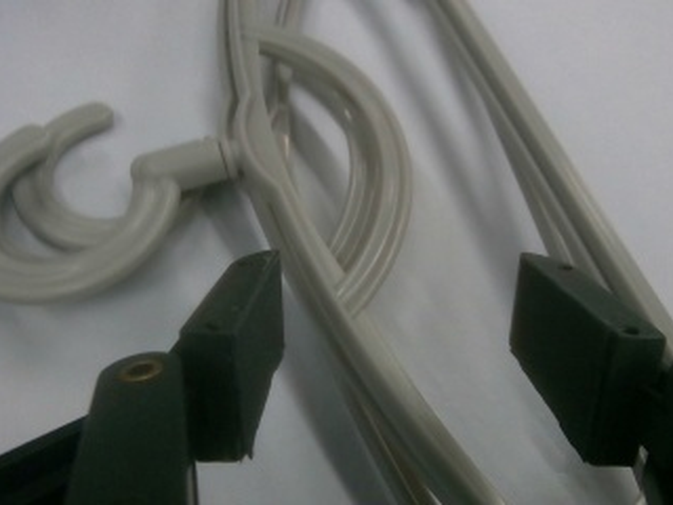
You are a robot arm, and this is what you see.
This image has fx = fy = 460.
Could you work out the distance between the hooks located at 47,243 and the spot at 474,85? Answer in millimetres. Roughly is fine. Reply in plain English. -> Going straight from the hooks located at 47,243 to the spot at 474,85 covers 193 millimeters.
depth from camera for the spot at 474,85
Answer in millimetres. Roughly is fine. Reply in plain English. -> The spot at 474,85 appears at a camera distance of 220 millimeters.
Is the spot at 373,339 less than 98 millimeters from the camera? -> No.
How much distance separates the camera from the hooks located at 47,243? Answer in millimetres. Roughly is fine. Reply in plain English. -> From the viewpoint of this photo, the hooks located at 47,243 is 156 millimeters away.
